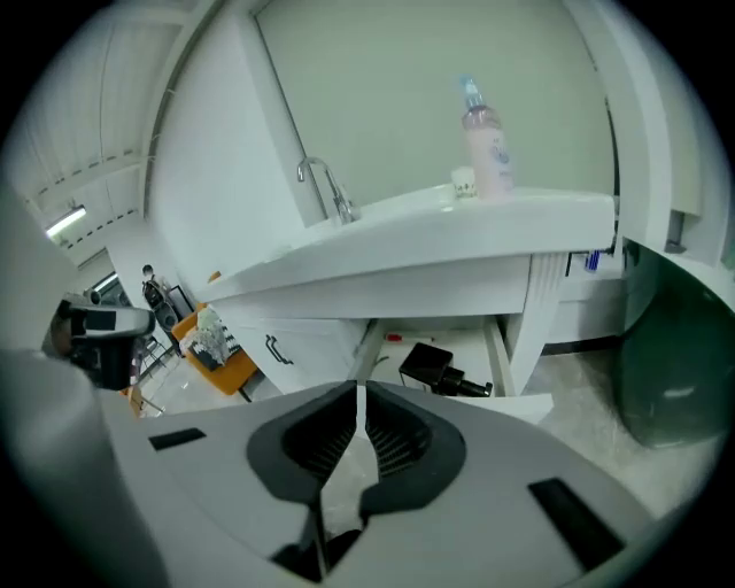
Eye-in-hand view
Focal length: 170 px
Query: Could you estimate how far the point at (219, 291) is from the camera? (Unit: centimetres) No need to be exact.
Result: Roughly 38 centimetres.
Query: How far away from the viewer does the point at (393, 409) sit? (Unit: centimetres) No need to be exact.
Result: Roughly 8 centimetres.
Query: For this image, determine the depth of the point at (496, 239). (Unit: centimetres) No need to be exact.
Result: Roughly 12 centimetres.
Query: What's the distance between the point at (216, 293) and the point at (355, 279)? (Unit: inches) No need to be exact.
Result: Roughly 17 inches.
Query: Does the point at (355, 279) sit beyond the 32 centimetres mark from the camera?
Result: No.
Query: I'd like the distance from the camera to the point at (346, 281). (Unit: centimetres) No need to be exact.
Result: Roughly 25 centimetres.
